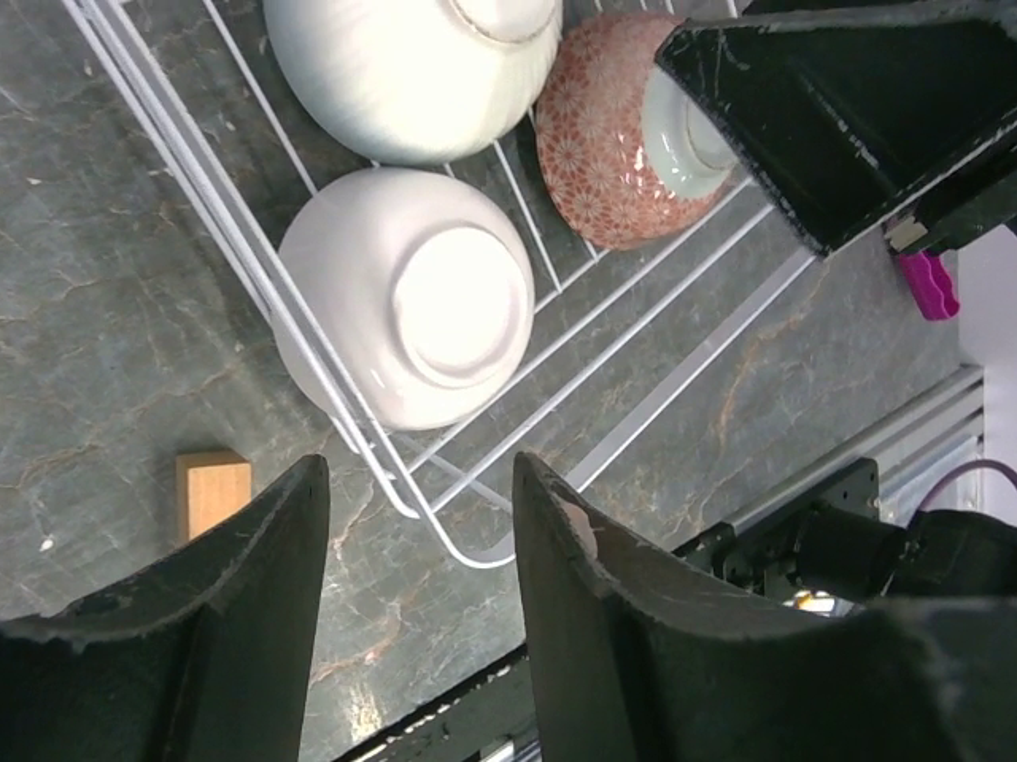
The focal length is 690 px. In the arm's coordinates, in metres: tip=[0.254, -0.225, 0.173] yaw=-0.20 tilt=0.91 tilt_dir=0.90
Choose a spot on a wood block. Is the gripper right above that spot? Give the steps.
Wood block: pixel (212, 489)
Going straight down, the gripper lands at: (227, 393)
Offset right in the picture: about -0.013 m
Offset up in the picture: about -0.035 m
Picture right, in the arm's axes = (cos(yaw), sin(yaw)) = (cos(-0.20), sin(-0.20)) = (0.980, -0.199)
Picture up, in the arm's axes = (-sin(yaw), cos(yaw)) = (0.199, 0.980)
Move = offset right * picture right + offset up * picture up = -0.013 * (0.980, -0.199) + (-0.035) * (0.199, 0.980) = (-0.020, -0.032) m
Goal = tip + move = (0.254, -0.225) + (-0.020, -0.032) = (0.234, -0.257) m
Distance to move = sqrt((-0.020)^2 + (-0.032)^2) = 0.038 m
Lined up (within 0.02 m)? 0.038 >= 0.02, so no
